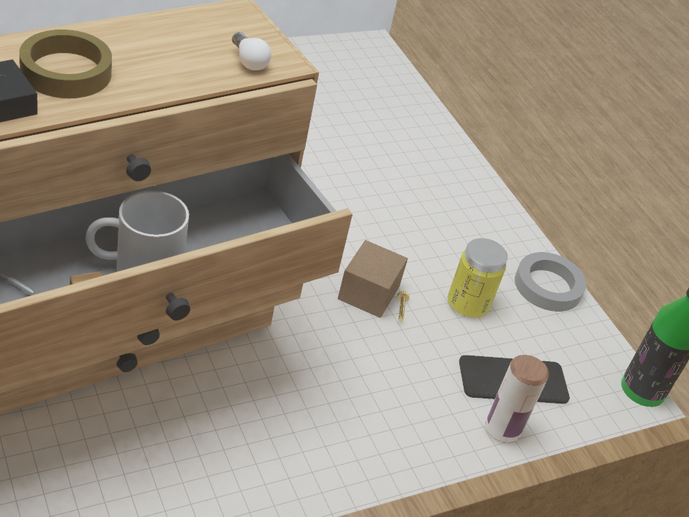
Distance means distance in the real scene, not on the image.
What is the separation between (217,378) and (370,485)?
263 mm

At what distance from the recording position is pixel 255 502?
1.344m

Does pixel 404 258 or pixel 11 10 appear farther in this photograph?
pixel 11 10

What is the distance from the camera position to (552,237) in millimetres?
2860

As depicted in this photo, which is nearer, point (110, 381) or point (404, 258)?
point (110, 381)

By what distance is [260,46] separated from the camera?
4.033 feet

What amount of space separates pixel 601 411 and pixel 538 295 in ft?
0.719

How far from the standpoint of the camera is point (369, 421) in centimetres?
147.1

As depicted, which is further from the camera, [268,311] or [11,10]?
[11,10]

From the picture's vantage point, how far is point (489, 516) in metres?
0.812

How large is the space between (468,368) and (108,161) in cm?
65.0

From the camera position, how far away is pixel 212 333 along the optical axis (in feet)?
4.899

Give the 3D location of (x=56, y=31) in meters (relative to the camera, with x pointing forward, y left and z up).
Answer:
(1.197, 0.325, 0.255)

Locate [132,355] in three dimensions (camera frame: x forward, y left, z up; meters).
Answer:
(1.391, 0.278, -0.128)

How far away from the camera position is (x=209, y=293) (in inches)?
48.49

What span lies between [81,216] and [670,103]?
2626mm

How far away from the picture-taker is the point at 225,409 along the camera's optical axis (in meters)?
1.441
